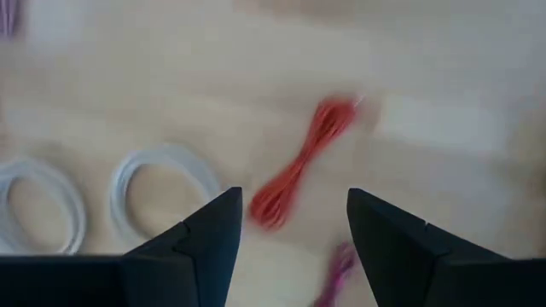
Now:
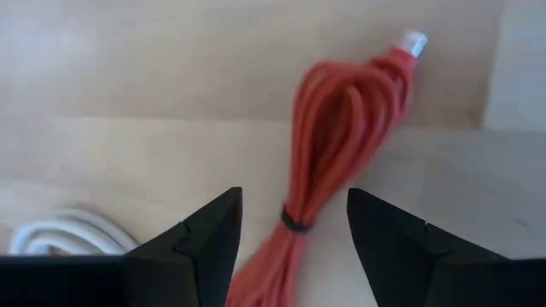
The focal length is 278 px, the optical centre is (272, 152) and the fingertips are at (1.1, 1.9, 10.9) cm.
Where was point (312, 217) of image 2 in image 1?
[313, 155]
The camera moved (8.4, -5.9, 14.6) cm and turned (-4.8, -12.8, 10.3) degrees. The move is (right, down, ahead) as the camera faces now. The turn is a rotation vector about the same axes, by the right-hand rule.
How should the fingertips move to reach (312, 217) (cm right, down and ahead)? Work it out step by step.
In image 1: (313, 155)
Lens distortion: small
Corrected for the turn = (313, 155) rotated by (4.8, 12.8, -10.3) degrees = (377, 117)
Parallax in y = 117 − 217 = -100 px
Pixels from centre = 117 − 152 = -35 px
Depth = (focal length × move down − pixels from centre × move ahead) / parallax = (278 × (-5.9) − (-35) × 14.6) / (-100) = (-1640.2 − (-511)) / (-100) = -1129.2 / (-100) = 11.3 cm
Right of the camera = (x − centre x) × depth / focal length = (312 − 272) × 11.3 / 278 = 1.6 cm
Down from the camera = (y − centre y) × depth / focal length = (217 − 152) × 11.3 / 278 = 2.6 cm
From the fingertips = (right, down, depth) − fingertips = (1.6, 2.6, 11.3) − (1.1, 1.9, 10.9) = (0.5, 0.7, 0.4) cm
Between the fingers? yes
